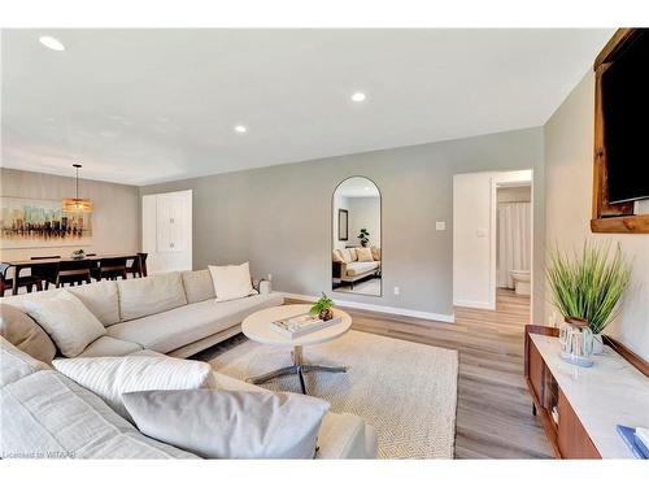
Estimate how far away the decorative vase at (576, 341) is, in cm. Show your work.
Edge pixels: (576, 318), (576, 365)
Real span ≈ 24.5 cm
Span in the image = 365 − 318 = 47 px
Focal length ≈ 270 px
Distance from the camera = focal length × real span / span in the image = 270 × 24.5 / 47 = 140.7 cm
